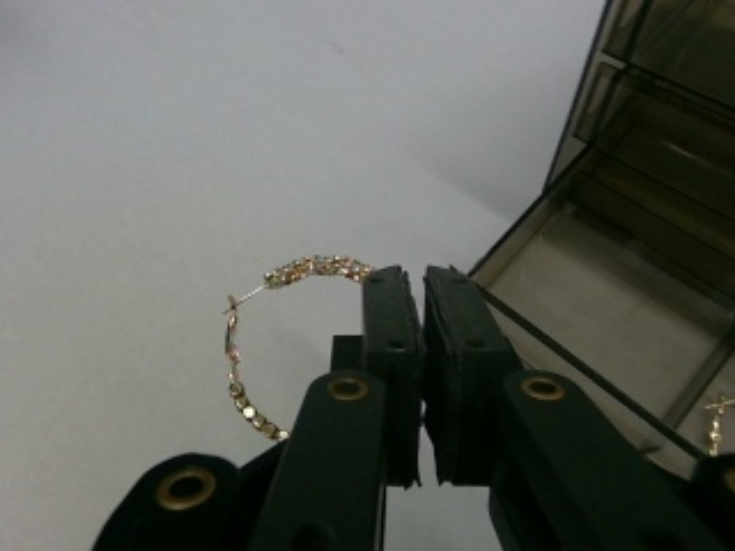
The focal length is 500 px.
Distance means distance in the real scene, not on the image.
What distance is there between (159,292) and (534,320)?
0.482ft

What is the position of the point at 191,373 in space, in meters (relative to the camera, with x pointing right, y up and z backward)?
(-0.065, -0.036, -0.185)

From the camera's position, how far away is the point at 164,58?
27.3cm

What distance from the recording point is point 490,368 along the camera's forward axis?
78 mm

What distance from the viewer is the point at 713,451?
0.153m

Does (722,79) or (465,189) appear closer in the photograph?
(722,79)

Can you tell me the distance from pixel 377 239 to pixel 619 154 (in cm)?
9.3

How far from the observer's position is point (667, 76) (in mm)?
134

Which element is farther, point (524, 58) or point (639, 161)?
point (524, 58)

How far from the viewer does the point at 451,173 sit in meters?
0.216

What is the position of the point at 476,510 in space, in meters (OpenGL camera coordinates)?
(0.034, -0.073, -0.154)

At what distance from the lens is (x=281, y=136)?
236mm

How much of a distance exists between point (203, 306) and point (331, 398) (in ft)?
0.466

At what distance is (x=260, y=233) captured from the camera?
0.694 ft

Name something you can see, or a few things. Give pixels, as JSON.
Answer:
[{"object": "box", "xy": [710, 173]}, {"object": "earring", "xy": [308, 272]}]

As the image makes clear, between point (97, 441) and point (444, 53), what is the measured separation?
0.231 meters

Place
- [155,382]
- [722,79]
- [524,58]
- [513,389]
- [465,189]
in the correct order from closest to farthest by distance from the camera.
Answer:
[513,389], [722,79], [155,382], [465,189], [524,58]

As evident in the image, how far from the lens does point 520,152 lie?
0.217 meters
